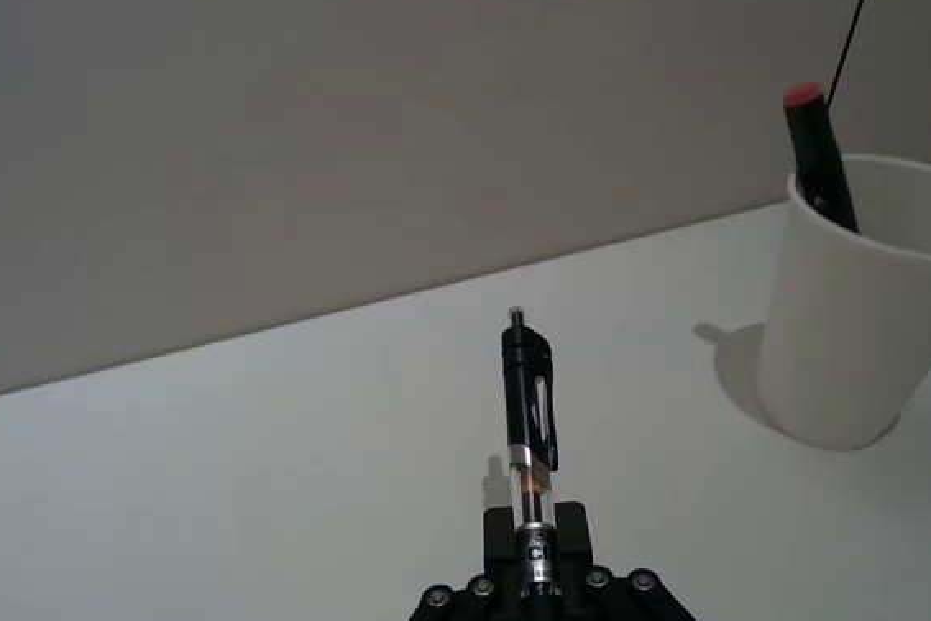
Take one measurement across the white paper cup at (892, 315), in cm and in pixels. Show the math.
Physical span ≈ 12.6 cm
Endpoints: (872, 440), (918, 163)
Span in the image = sqrt((918 - 872)^2 + (440 - 163)^2) = 281 px
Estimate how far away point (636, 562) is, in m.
0.25
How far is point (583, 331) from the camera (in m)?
0.37
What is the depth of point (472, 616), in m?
0.14
